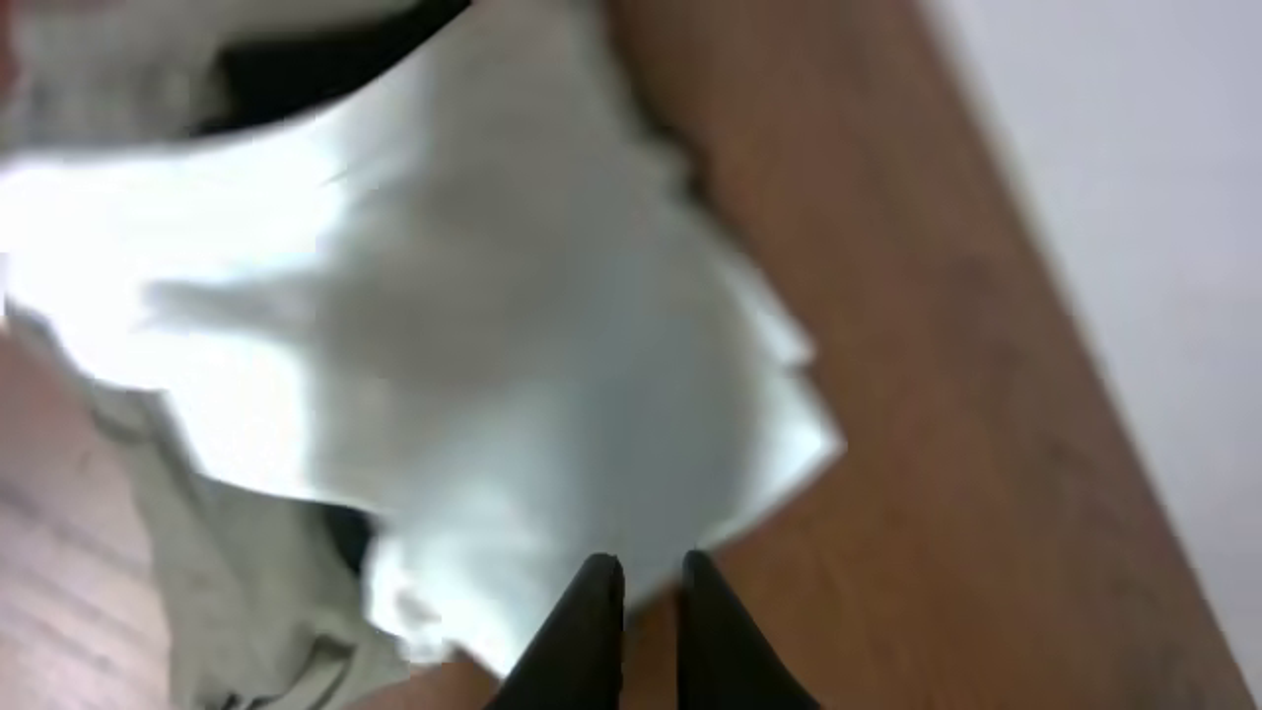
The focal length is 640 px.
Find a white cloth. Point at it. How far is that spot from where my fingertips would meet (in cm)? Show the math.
Where the fingertips would meet: at (630, 583), depth ≈ 9.5 cm
White cloth: at (458, 338), depth ≈ 29.1 cm
Forward = object depth − fingertip depth = 29.1 − 9.5 = 19.6 cm
Right of the fingertips ≈ -8.0 cm
Down from the fingertips ≈ -4.2 cm
Straight-line distance = √(forward² + right² + down²) = √(19.6² + (-8.0)² + (-4.2)²) = 21.6 cm
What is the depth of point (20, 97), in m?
0.238
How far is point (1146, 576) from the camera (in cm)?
65.9
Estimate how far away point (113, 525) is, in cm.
25.9
